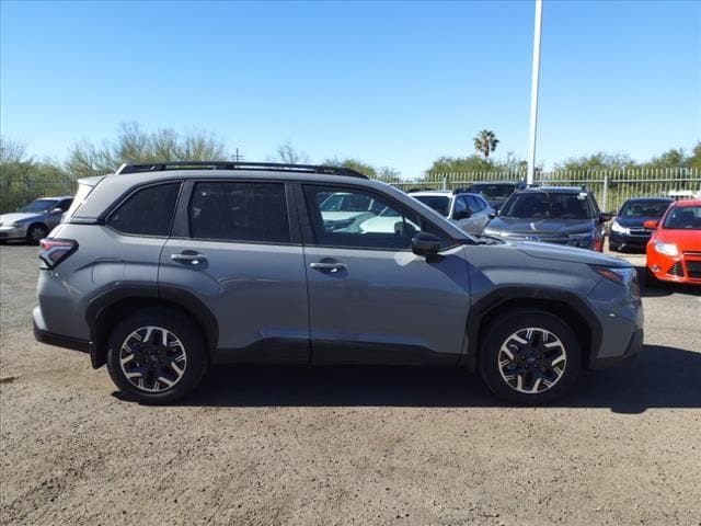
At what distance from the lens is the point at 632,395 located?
4.57 m

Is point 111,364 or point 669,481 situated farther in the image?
point 111,364

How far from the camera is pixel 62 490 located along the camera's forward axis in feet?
10.4

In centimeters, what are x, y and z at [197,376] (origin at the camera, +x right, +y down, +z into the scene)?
(-120, 89, 433)

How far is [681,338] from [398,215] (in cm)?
411

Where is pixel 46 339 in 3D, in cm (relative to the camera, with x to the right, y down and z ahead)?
(-243, 61, 441)

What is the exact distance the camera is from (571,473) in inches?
131

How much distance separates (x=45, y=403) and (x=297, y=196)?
2.62m

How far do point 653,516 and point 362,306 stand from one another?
2.21 meters

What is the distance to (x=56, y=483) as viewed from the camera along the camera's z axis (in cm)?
323

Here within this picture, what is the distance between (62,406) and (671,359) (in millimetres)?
5582

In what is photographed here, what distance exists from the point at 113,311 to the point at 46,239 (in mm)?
794

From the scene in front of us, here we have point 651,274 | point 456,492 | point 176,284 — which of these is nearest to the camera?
point 456,492

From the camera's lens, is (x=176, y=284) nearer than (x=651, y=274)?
Yes

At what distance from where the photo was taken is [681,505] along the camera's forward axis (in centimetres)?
298

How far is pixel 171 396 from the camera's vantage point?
14.2ft

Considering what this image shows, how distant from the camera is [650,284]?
31.5 ft

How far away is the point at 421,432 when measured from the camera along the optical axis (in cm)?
387

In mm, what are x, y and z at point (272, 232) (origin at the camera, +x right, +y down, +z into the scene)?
(-611, -235, 4305)

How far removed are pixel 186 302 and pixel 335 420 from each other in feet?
4.69

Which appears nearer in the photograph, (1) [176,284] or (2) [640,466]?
(2) [640,466]

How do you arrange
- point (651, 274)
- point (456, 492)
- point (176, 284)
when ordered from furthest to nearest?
point (651, 274)
point (176, 284)
point (456, 492)

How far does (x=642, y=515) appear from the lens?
9.50 ft
